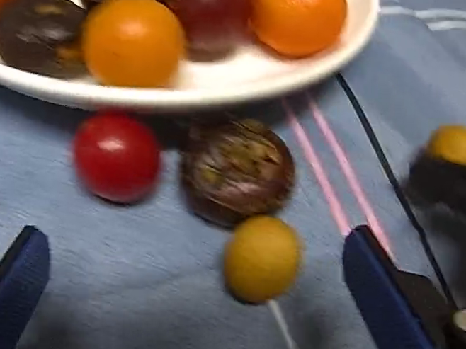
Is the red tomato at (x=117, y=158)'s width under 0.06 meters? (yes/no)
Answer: Yes
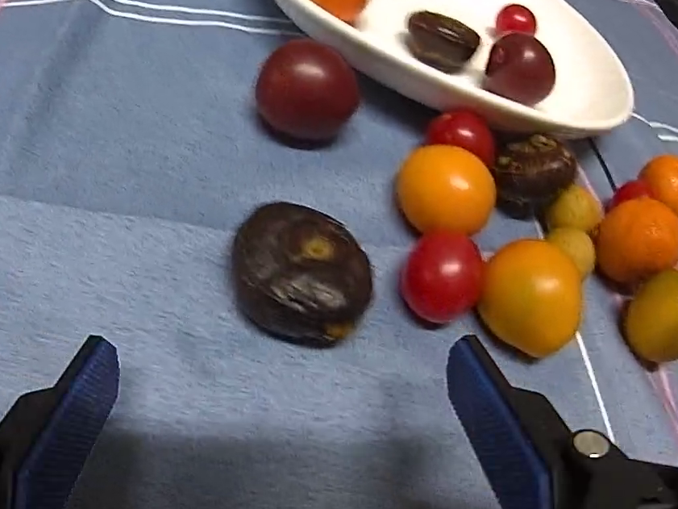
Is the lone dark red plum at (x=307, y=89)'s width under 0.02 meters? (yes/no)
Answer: No
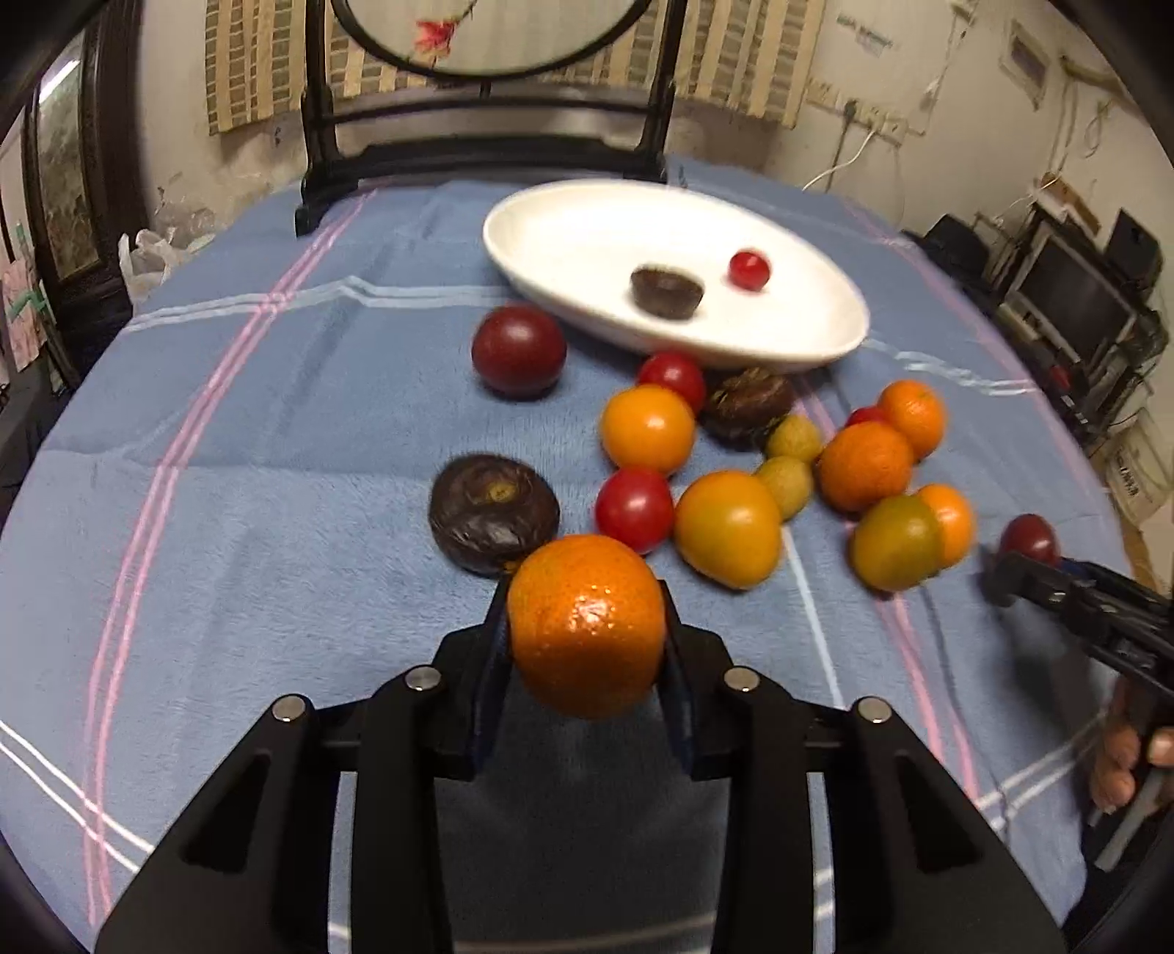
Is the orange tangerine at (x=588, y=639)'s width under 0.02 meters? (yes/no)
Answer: No
